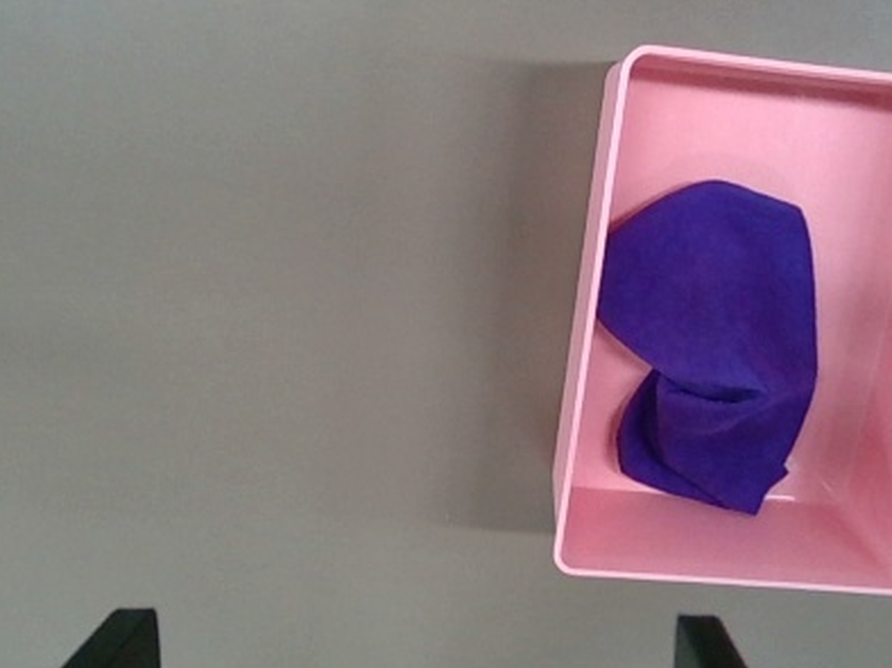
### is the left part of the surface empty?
yes, nothing is sitting there

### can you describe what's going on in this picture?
a pink plastic bin sits on a plain grey surface, partly cut off by the right edge of the picture. a crumpled bluish-purple cloth is lying inside it. the dark tips of a gripper show at the bottom.

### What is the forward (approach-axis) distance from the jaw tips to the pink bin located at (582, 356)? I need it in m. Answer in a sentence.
Looking down the gripper's axis, the fingertips are behind the pink bin located at (582, 356) by 0.347 m.

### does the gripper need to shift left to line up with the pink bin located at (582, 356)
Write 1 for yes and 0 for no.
0

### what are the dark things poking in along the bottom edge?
the gripper's fingertips

